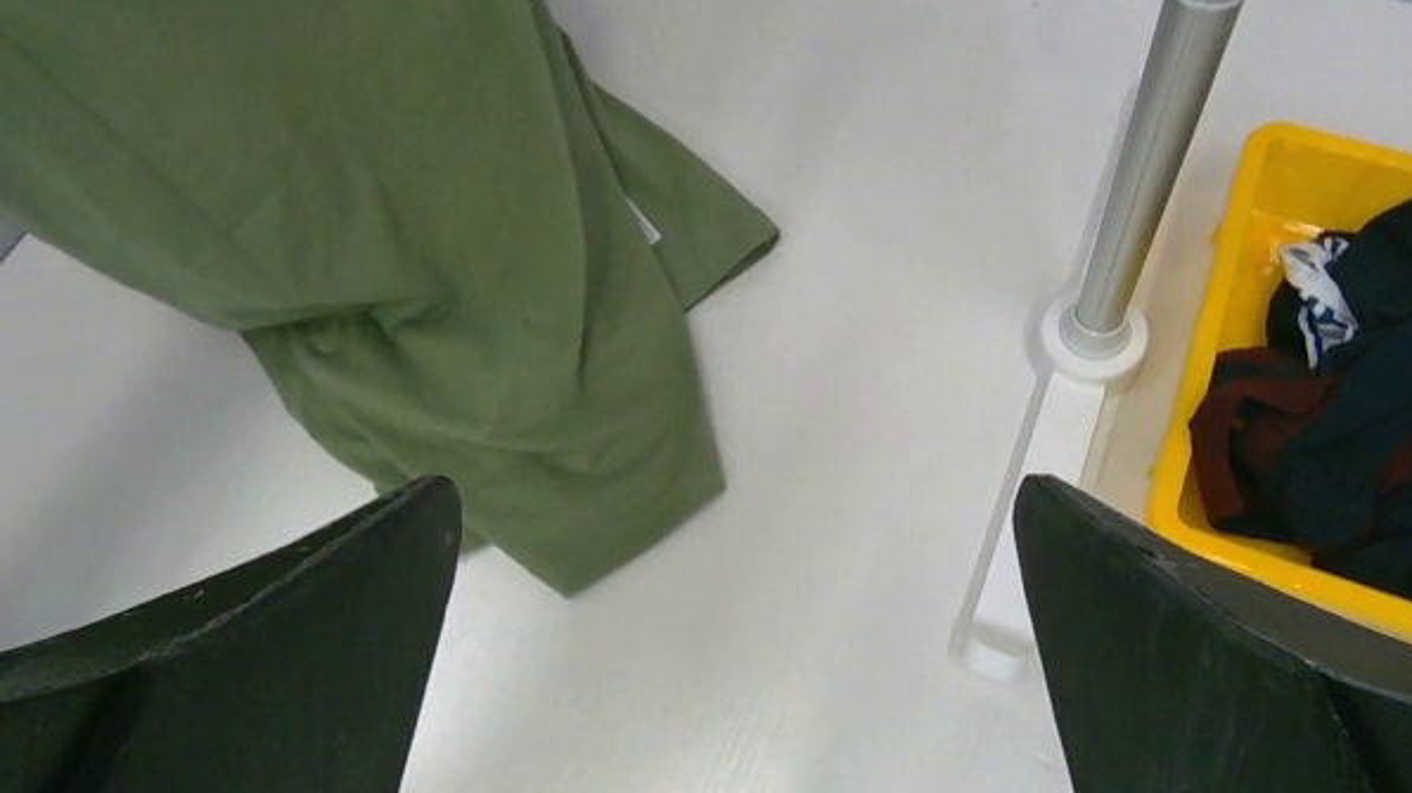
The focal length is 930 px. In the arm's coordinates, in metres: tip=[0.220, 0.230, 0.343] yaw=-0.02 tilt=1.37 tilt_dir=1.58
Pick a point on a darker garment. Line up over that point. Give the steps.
Darker garment: at (1370, 462)
Spot straight below the gripper: (816, 738)
Offset right in the picture ≈ 0.255 m
Offset up in the picture ≈ 0.106 m
Picture right, in the arm's axes = (cos(yaw), sin(yaw)) = (cos(-0.02), sin(-0.02)) = (1.000, -0.020)
Picture up, in the arm's axes = (-sin(yaw), cos(yaw)) = (0.020, 1.000)
Move = offset right × picture right + offset up × picture up = 0.255 × (1.000, -0.020) + 0.106 × (0.020, 1.000) = (0.257, 0.101) m
Target = tip + move = (0.220, 0.230) + (0.257, 0.101) = (0.477, 0.331) m
Length of the move = √(0.257² + 0.101²) = 0.276 m
Lined up already (within 0.02 m)? 0.276 ≥ 0.02, so no
